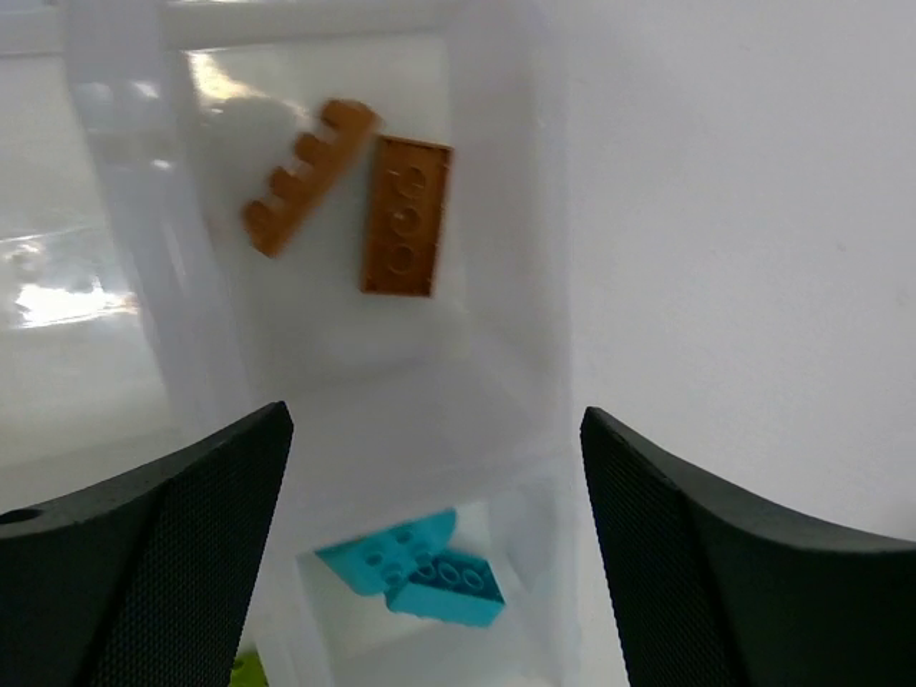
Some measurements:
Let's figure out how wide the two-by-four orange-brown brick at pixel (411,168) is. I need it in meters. My estimate is 0.030 meters.
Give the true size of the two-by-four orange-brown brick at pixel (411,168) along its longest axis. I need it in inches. Estimated 2.5 inches.
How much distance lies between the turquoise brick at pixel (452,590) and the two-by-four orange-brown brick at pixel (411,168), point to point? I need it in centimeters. Somewhere around 20.7 centimeters.
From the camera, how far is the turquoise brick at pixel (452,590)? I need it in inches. That's 11.3 inches.
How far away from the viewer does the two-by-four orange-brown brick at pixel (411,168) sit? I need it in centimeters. 22.4 centimeters from the camera.
